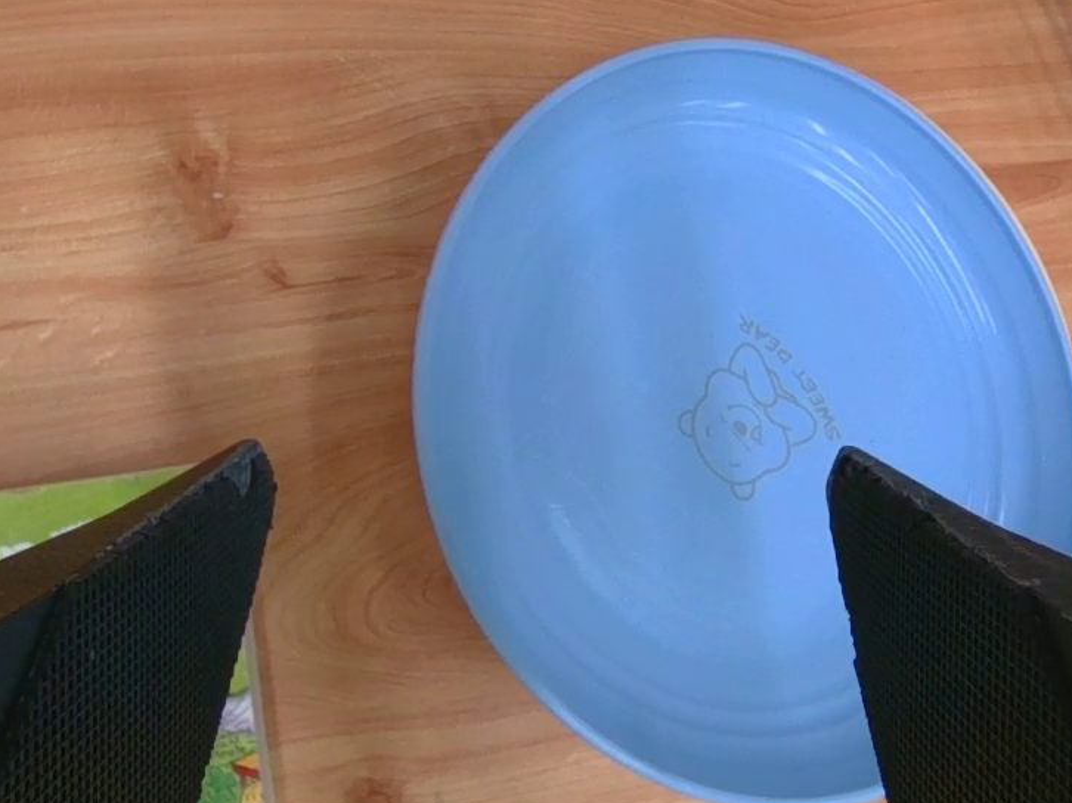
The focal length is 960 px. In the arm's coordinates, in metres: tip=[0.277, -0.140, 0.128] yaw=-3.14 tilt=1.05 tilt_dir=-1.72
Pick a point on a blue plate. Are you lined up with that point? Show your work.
Blue plate: at (739, 291)
Spot straight below the gripper: (461, 479)
Error right in the picture ≈ 0.082 m
Error up in the picture ≈ 0.056 m
Picture right, in the arm's axes = (cos(yaw), sin(yaw)) = (cos(-3.14), sin(-3.14)) = (-1.000, -0.002)
Picture up, in the arm's axes = (-sin(yaw), cos(yaw)) = (0.002, -1.000)
Move = error right × picture right + error up × picture up = 0.082 × (-1.000, -0.002) + 0.056 × (0.002, -1.000) = (-0.082, -0.056) m
New position = tip + move = (0.277, -0.140) + (-0.082, -0.056) = (0.195, -0.196) m
Distance to move = √((-0.082)² + (-0.056)²) = 0.099 m
Lined up (within 0.02 m)? 0.099 ≥ 0.02, so no
